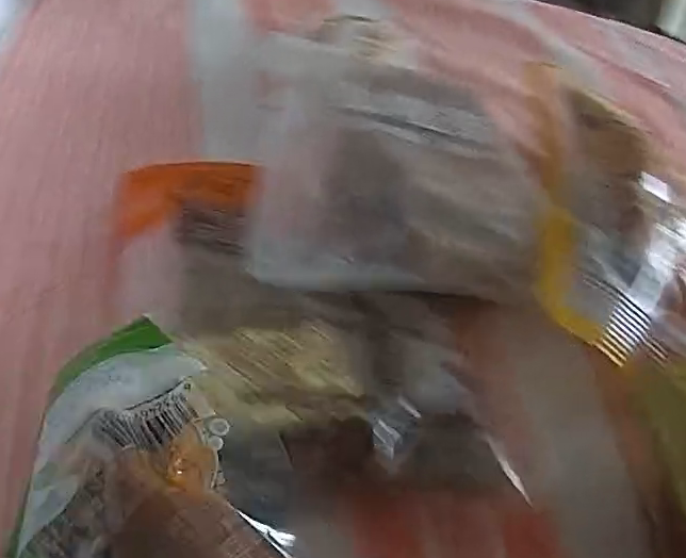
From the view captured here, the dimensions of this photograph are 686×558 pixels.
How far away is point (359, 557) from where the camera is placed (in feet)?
0.382

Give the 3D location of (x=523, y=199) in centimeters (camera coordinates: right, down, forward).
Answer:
(4.9, -2.2, 17.2)

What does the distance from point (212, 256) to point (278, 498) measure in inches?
2.68

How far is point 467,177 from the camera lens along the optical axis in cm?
17.1

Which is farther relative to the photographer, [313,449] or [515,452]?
[515,452]

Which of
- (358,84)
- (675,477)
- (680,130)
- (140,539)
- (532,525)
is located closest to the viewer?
(140,539)

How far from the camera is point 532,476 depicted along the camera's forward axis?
0.453ft

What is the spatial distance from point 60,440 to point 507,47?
11.67 inches

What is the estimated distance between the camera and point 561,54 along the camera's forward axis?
326 millimetres

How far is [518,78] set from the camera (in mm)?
289

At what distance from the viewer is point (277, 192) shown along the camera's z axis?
16.7cm

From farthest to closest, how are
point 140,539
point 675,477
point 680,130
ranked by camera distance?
point 680,130, point 675,477, point 140,539

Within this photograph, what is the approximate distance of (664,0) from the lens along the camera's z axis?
1877mm

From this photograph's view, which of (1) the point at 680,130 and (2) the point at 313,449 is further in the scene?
(1) the point at 680,130

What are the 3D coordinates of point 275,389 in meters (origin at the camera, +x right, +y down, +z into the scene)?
(-0.013, 0.021, 0.120)

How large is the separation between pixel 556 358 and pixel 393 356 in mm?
57

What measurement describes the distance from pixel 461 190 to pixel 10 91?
16.6cm

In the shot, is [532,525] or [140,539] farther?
[532,525]

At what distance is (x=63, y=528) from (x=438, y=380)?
7.8 centimetres

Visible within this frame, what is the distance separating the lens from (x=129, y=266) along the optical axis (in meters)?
0.158

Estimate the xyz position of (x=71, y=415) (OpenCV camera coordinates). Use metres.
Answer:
(-0.042, 0.021, 0.093)

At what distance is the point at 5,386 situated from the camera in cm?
12.7

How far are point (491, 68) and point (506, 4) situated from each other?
0.108m
